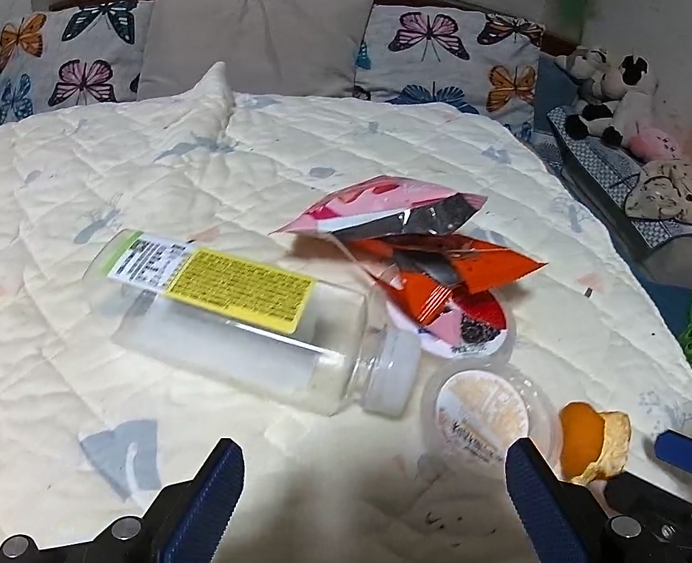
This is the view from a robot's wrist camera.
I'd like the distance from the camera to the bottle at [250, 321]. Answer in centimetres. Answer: 16.5 centimetres
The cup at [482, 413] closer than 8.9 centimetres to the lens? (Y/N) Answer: N
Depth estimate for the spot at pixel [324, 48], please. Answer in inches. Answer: 38.1 inches
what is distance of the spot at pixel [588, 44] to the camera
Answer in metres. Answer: 1.285 metres
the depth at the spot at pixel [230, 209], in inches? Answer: 12.1 inches
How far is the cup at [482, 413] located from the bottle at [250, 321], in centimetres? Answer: 11.3 centimetres
